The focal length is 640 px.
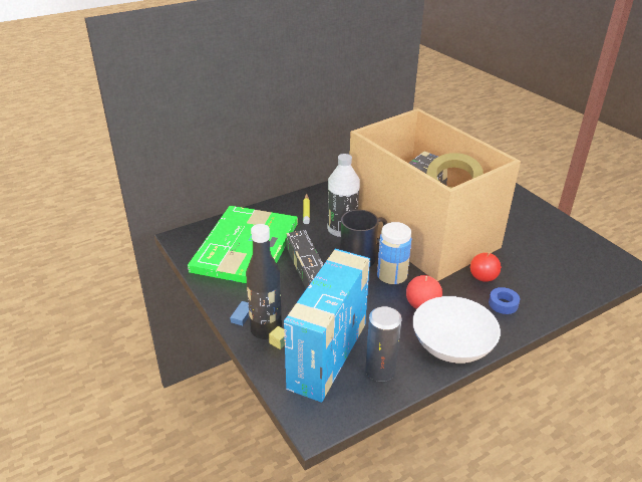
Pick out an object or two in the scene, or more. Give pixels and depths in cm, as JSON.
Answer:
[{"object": "bowl", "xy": [455, 328], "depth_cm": 120.3}, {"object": "jar", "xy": [394, 253], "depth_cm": 125.7}, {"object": "can", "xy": [382, 343], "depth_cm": 104.5}]

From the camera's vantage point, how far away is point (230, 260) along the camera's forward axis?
4.388 feet

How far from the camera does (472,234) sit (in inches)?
51.74

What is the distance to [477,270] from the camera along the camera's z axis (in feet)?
4.246

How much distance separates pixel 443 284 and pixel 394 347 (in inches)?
11.77

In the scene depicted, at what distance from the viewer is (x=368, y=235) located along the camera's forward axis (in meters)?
1.301

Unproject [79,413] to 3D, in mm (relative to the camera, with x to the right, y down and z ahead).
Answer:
(-729, 520, 1922)

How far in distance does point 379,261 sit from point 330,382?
1.008 feet

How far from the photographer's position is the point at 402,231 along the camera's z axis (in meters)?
1.257

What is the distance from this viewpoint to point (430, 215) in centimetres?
126.0

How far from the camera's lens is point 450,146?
1.420 m

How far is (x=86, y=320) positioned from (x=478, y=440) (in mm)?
1375

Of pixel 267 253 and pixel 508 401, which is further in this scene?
pixel 508 401

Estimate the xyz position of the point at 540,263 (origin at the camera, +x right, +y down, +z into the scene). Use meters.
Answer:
(0.473, 0.049, 1.372)

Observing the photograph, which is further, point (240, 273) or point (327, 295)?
point (240, 273)

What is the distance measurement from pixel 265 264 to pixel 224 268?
24.7 centimetres

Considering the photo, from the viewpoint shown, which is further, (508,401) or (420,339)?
(508,401)

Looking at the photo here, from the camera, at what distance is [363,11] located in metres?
1.657
